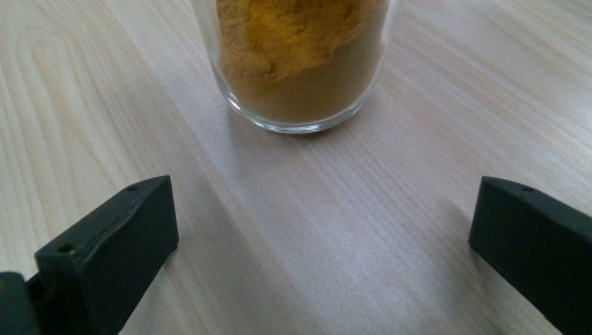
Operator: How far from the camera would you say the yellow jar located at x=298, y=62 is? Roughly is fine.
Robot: 11 centimeters.
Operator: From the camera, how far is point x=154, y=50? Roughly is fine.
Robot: 18 centimeters.
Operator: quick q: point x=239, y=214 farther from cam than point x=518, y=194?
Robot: Yes.
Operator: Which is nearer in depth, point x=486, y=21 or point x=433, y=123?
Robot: Point x=433, y=123.
